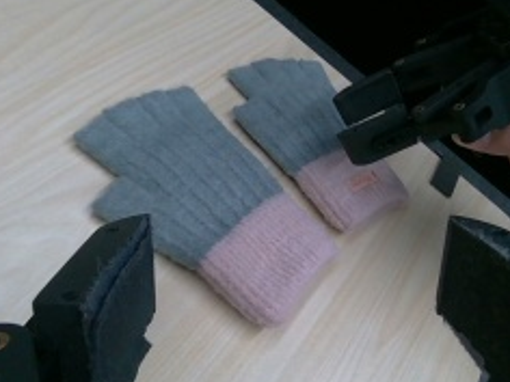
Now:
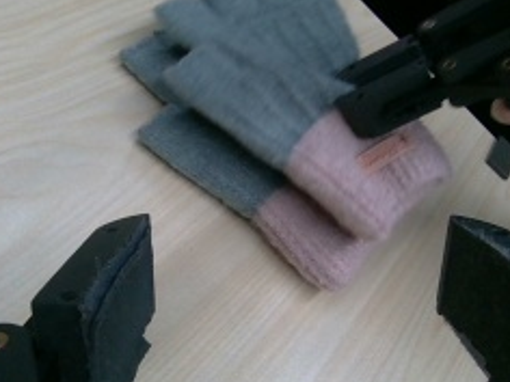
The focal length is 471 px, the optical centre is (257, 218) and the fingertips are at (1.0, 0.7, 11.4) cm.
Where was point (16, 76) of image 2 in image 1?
out of view
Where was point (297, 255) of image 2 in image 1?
[237, 300]
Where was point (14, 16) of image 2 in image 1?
out of view
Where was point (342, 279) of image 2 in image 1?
[276, 318]
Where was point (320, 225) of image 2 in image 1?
[257, 270]
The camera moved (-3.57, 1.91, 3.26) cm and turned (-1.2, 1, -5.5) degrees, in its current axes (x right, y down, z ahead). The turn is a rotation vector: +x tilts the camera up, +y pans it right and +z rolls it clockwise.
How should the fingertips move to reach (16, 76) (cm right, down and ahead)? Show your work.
Same point in image 1: out of view, so can't triangulate
Estimated depth: about 20.2 cm
Right of the camera = (x - centre x) * depth / focal length = (16 - 257) * 20.2 / 471 = -10.3 cm
Down from the camera = (y - centre y) * depth / focal length = (76 - 218) * 20.2 / 471 = -6.1 cm
Offset = (right, down, depth) - fingertips = (-10.3, -6.1, 20.2) - (1.0, 0.7, 11.4) = (-11.3, -6.8, 8.8) cm
Between the fingers? no
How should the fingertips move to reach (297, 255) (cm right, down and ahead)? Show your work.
Same point in image 1: (237, 300)
Lens distortion: small
Corrected for the turn = (237, 300) rotated by (1.2, -1, 5.5) degrees = (222, 287)
Disparity in x = 222 - 297 = -75 px
Pixels from centre = 222 - 257 = -35 px
Depth = (focal length * move right - pixels from centre * move ahead) / disparity = (471 * (-3.57) - (-35) * 3.26) / (-75) = (-1681.47 - (-114.1)) / (-75) = -1567.37 / (-75) = 20.9 cm
Right of the camera = (x - centre x) * depth / focal length = (297 - 257) * 20.9 / 471 = 1.8 cm
Down from the camera = (y - centre y) * depth / focal length = (255 - 218) * 20.9 / 471 = 1.6 cm
Offset = (right, down, depth) - fingertips = (1.8, 1.6, 20.9) - (1.0, 0.7, 11.4) = (0.8, 0.9, 9.5) cm
Between the fingers? no
